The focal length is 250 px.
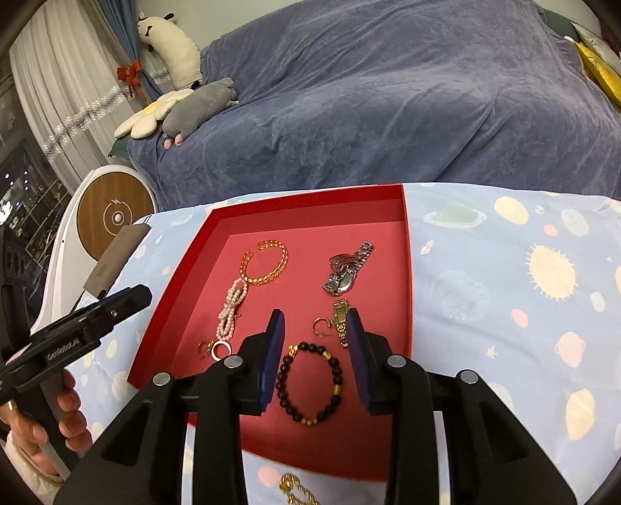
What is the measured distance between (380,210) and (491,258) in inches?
5.01

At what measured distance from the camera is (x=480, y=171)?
0.550m

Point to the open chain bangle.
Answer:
(266, 262)

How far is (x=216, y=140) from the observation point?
32.40 inches

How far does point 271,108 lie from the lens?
0.797 metres

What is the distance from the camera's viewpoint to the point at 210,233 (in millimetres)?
301

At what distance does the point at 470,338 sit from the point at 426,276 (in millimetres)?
69

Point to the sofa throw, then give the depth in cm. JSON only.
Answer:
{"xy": [392, 112], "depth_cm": 57.0}

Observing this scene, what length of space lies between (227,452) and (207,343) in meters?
0.212

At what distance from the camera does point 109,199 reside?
0.832m

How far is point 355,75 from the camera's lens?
0.761 metres

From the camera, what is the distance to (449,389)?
6.3 centimetres

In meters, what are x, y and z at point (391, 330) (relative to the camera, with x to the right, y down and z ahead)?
(0.065, 0.063, 0.183)

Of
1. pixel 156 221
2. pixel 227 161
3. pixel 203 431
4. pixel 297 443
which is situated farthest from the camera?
pixel 227 161

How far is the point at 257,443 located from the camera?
148 mm

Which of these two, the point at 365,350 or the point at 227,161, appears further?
the point at 227,161

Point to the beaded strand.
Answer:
(230,311)

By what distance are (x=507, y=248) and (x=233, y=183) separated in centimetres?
90.7

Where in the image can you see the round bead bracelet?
(309, 385)

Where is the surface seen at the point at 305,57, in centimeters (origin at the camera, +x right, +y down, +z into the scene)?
(-2.6, -86.6, 83.7)

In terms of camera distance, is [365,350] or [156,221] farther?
[156,221]
